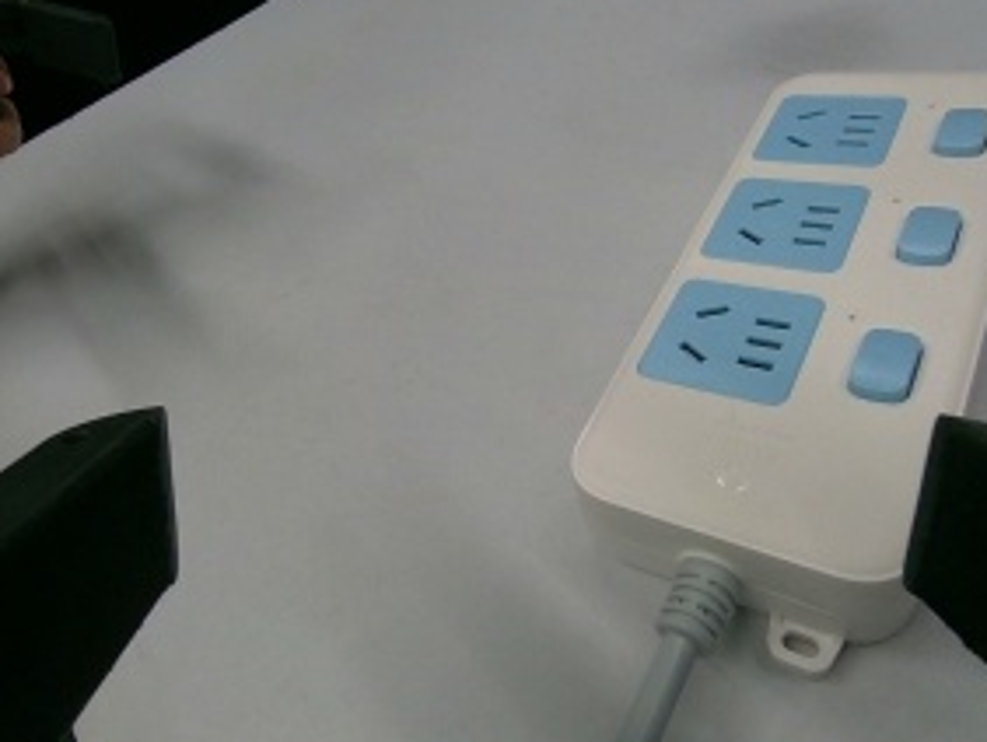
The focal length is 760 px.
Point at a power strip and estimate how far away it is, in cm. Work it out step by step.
Pixel: (789, 337)
Edge pixels: (653, 305), (968, 388)
Span in the image = √((968 - 653)² + (388 - 305)²) = 326 px
True span ≈ 6.8 cm
Depth = focal length · true span / span in the image = 760 · 6.8 / 326 = 15.9 cm
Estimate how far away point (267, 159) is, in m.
0.383
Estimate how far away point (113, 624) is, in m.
0.073
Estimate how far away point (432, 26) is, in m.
0.424
